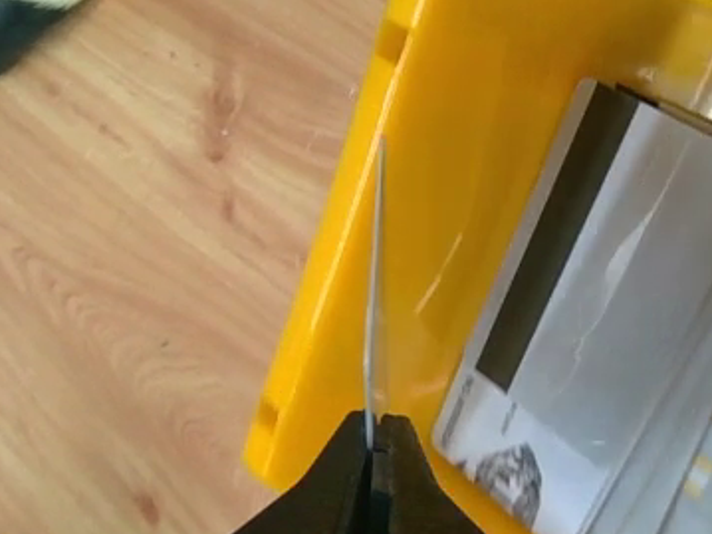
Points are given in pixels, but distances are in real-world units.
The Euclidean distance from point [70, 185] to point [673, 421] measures 26.8 cm.
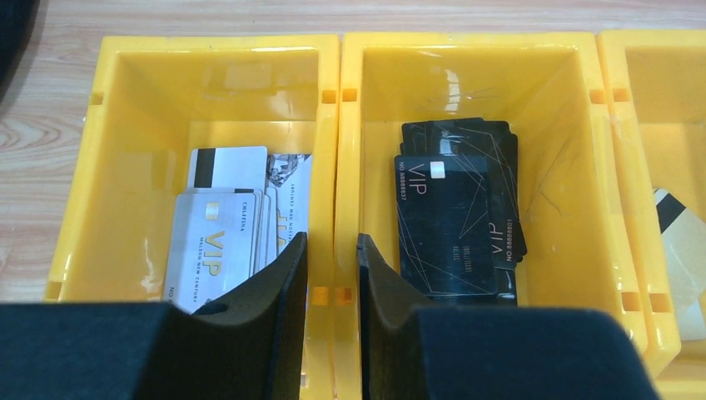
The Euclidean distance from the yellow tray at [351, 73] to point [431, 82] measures 5.1 cm.
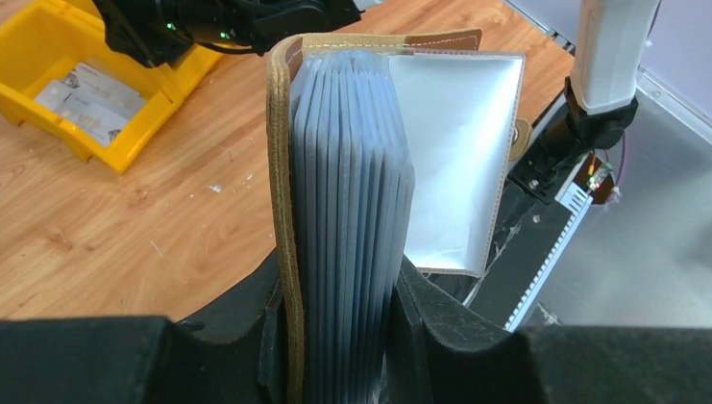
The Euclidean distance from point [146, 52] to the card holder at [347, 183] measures 39.2 cm.
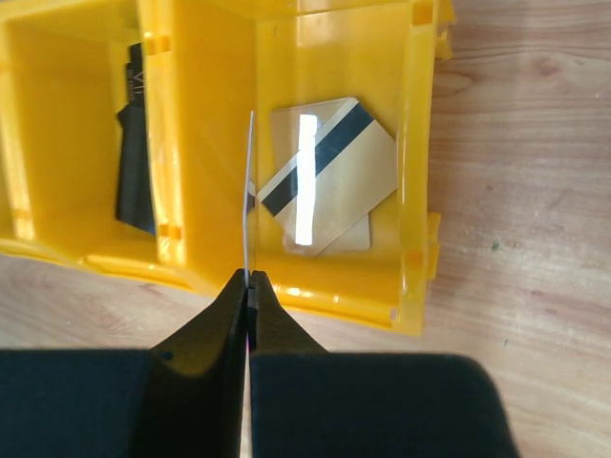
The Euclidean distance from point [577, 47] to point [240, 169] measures 17.2 cm.
